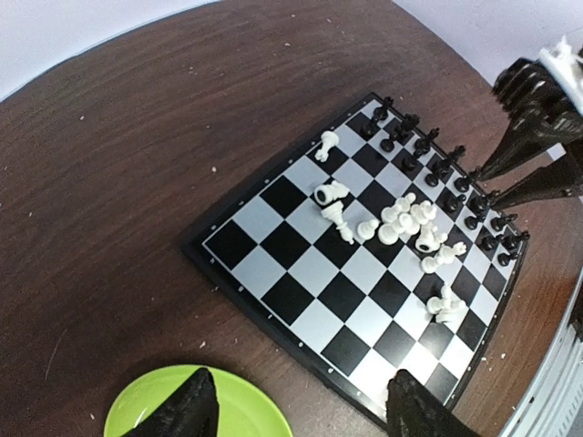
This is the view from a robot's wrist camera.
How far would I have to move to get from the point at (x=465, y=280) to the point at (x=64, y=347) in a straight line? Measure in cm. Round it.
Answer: 38 centimetres
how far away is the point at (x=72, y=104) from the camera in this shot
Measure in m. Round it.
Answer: 0.28 metres
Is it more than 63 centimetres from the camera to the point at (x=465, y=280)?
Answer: no
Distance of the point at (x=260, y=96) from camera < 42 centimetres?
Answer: yes
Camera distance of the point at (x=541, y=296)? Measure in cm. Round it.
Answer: 31 centimetres
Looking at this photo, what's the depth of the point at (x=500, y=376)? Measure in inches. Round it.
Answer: 10 inches
